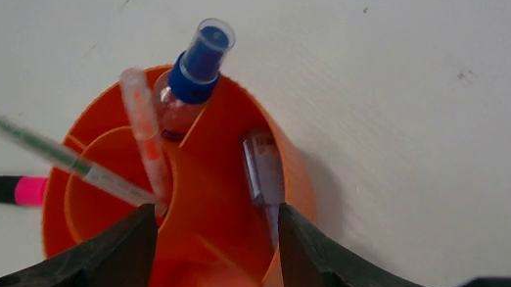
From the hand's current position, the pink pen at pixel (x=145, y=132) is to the left.
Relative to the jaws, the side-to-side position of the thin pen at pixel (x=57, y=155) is 7.4 centimetres left.
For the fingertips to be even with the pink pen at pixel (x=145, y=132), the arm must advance 3.0 centimetres.
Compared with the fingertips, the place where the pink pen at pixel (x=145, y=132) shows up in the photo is higher.
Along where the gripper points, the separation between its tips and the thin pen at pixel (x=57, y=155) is 3.4 centimetres.
